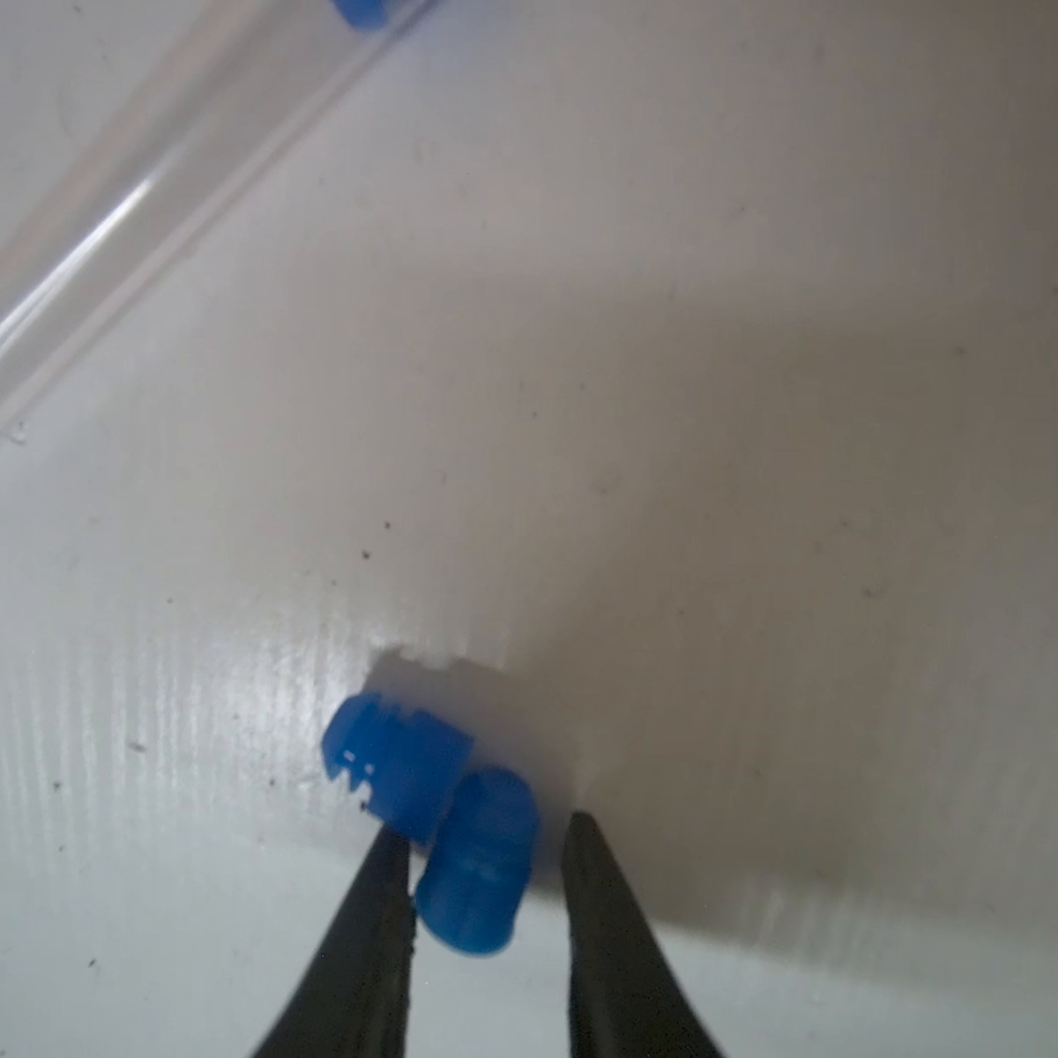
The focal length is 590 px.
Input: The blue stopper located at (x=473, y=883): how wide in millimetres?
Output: That'd be about 14 mm.
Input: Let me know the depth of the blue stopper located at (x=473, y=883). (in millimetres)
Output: About 83 mm from the camera.
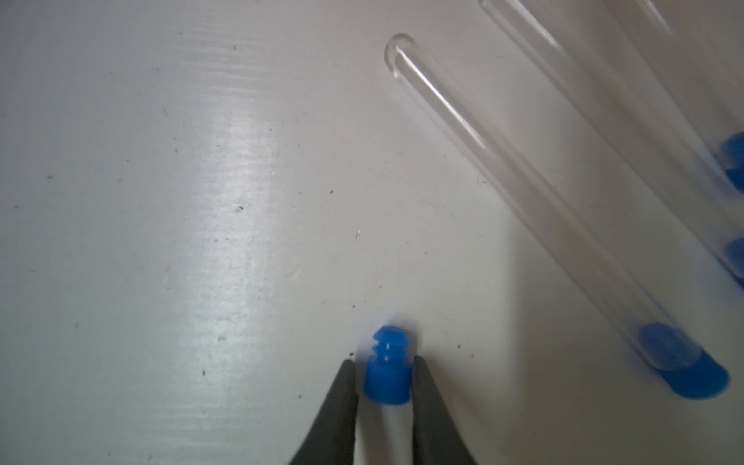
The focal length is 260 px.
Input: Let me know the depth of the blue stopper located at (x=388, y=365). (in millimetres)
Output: About 90 mm from the camera.
